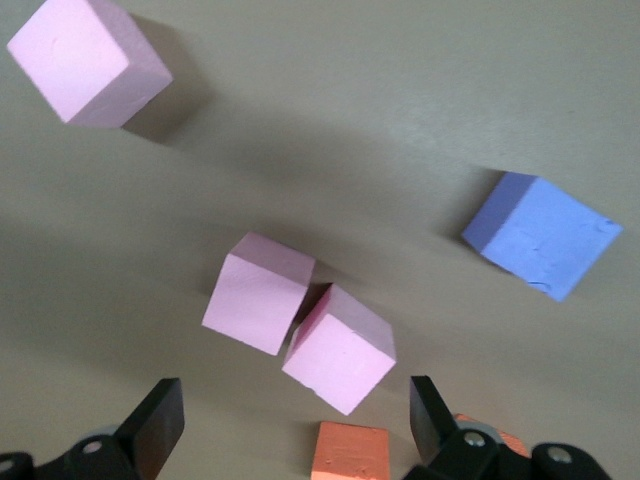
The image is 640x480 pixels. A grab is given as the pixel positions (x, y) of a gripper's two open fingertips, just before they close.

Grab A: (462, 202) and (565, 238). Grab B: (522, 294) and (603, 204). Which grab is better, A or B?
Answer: B

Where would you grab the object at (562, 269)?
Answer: [[495, 274], [546, 173]]

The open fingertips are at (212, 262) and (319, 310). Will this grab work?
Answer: Yes

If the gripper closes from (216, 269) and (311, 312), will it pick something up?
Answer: Yes

